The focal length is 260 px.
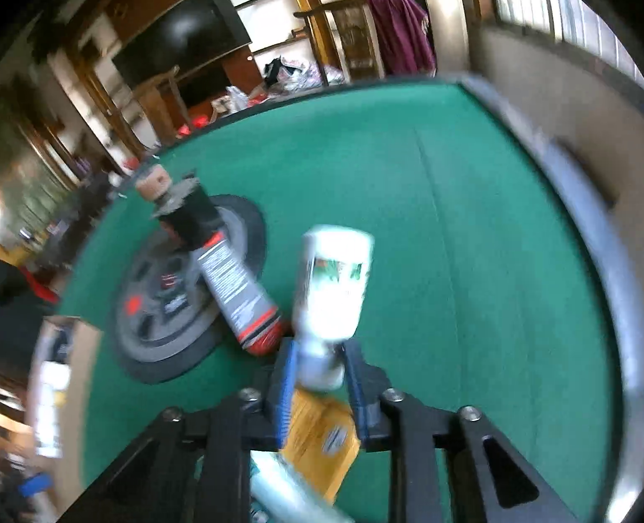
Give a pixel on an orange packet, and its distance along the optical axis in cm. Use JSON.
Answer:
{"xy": [321, 433], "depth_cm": 10.5}

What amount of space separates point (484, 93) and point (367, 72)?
74.9cm

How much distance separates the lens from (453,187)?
0.680 ft

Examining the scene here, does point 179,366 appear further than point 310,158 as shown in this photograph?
No

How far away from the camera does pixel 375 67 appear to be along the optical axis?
2.709ft

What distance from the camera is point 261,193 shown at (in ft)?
0.92

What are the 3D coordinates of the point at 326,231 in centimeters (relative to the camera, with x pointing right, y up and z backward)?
(0.2, 1.5, -13.1)

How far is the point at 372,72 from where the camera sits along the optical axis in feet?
2.78

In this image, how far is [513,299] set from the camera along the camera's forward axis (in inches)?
5.41

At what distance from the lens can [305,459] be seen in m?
0.09

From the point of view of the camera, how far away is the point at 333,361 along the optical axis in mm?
123

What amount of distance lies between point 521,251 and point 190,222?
11.58 inches

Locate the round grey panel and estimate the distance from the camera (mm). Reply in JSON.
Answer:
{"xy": [153, 307], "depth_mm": 227}

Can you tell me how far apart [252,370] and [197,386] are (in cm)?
5.2

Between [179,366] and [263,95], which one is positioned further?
[263,95]

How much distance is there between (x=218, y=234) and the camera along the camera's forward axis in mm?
257

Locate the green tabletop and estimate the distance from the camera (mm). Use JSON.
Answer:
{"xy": [467, 240], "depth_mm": 174}

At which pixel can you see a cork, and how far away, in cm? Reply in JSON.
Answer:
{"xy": [154, 183], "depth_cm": 19.7}

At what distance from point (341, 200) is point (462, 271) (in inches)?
4.96

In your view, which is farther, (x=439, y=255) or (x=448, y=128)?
(x=448, y=128)

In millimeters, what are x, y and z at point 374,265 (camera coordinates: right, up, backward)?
(38, -3, -185)

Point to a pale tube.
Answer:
(296, 500)
